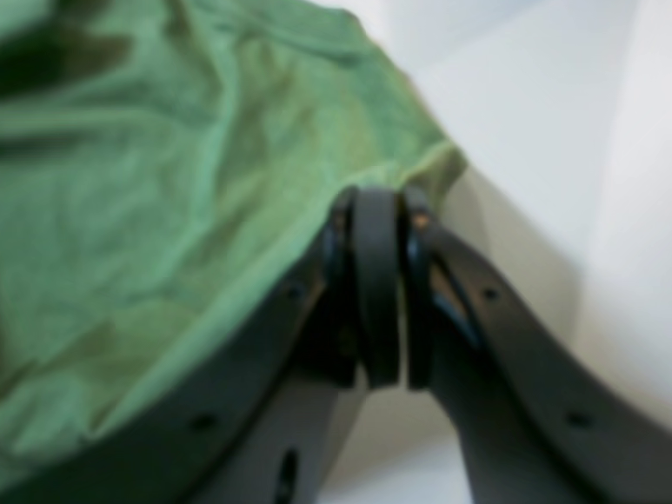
| the spot at <262, 205> z distance from camera | 0.225 meters |
| depth order the spot at <106, 244> vs the spot at <495, 417> - farther | the spot at <106, 244> |
| range the spot at <495, 417> to the spot at <21, 61> | 0.268 meters |
| d(the spot at <262, 205>, the spot at <307, 295>) | 0.145 meters |
| the spot at <363, 269> ↔ the spot at <106, 244> distance | 0.169 meters |
| greater camera distance (the spot at <21, 61>, the spot at <286, 363>) | the spot at <21, 61> |
| the spot at <307, 295> observed depth | 0.085 meters |
